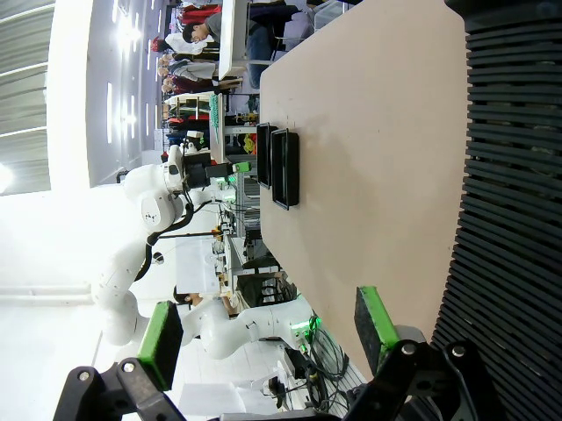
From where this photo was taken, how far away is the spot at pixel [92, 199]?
The spot at pixel [92, 199] lies at roughly 3.81m from the camera.
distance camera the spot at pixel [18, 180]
By my estimate, the spot at pixel [18, 180] is 3.35m from the camera.
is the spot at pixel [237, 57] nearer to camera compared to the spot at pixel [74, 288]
yes
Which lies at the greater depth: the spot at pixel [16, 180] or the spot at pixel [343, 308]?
Ranking the spot at pixel [16, 180] and the spot at pixel [343, 308] by depth, the farther comes out as the spot at pixel [16, 180].
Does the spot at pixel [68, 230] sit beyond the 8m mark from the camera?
no
